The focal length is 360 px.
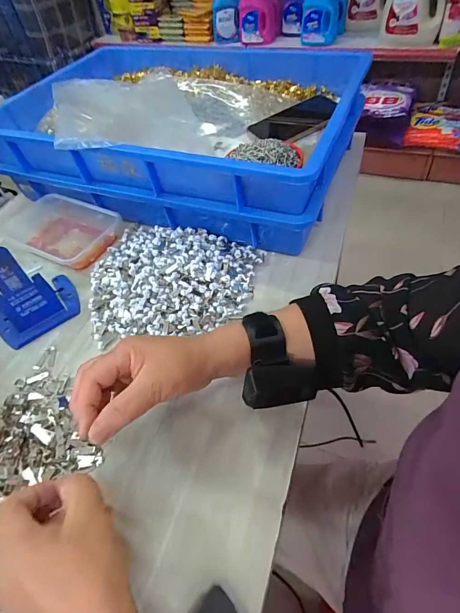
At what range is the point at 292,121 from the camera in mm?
551

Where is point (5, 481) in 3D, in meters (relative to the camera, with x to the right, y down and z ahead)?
(-0.206, 0.160, 0.351)

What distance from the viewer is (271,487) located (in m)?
0.322

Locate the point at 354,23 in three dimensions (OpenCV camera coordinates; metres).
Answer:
(0.468, -1.067, 1.249)

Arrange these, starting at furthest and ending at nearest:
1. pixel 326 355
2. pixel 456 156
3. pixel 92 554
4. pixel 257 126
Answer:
pixel 456 156
pixel 257 126
pixel 326 355
pixel 92 554

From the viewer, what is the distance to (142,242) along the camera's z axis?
522 mm

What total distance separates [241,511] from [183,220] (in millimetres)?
378

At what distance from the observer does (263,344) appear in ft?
1.095

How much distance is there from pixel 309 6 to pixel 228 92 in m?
0.913

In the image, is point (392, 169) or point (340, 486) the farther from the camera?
point (392, 169)

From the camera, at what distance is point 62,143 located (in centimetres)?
43.6

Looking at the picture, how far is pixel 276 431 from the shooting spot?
0.347m

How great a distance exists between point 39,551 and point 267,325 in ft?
0.747

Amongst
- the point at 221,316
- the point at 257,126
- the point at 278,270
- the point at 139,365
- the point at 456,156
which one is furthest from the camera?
the point at 456,156

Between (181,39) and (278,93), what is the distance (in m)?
1.497

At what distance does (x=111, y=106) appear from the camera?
551 mm

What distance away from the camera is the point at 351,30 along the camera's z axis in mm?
1277

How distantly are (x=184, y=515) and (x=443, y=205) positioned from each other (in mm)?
1541

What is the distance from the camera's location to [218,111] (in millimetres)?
596

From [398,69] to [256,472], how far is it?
1.741 meters

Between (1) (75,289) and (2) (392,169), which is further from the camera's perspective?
(2) (392,169)

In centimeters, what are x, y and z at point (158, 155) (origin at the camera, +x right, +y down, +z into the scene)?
(-8.5, -18.3, 42.3)

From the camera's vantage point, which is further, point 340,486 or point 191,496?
point 340,486
